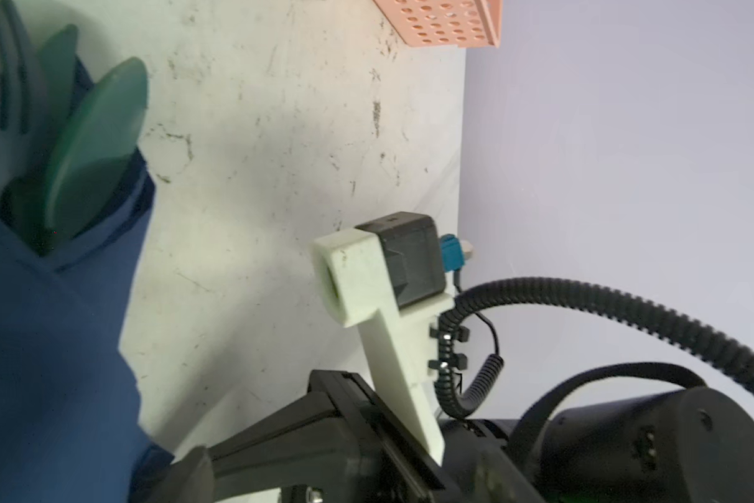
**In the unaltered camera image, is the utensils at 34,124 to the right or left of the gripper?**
left

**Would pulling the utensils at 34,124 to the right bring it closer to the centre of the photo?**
yes

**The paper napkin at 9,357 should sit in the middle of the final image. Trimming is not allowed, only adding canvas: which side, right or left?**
left

